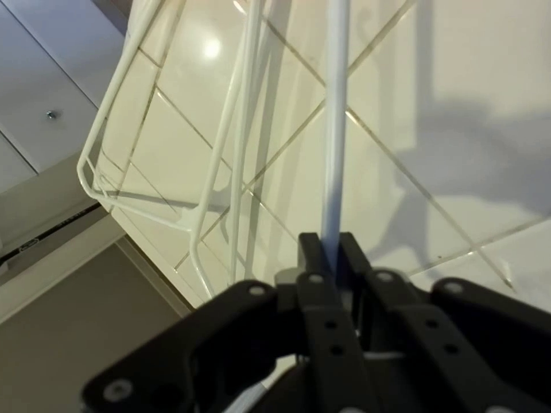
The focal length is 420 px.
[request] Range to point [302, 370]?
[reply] Approximately 9.1 cm.
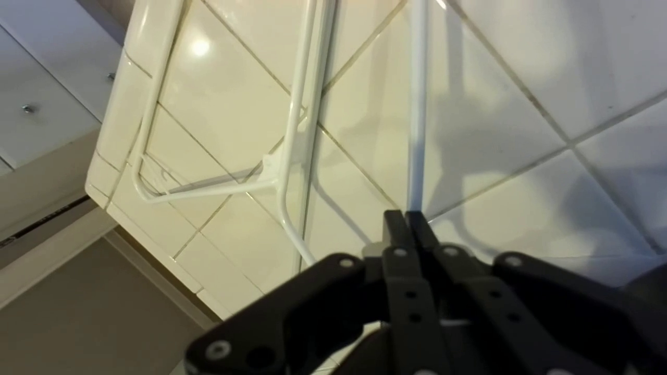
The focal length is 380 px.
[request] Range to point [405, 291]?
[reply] Approximately 9.9 cm.
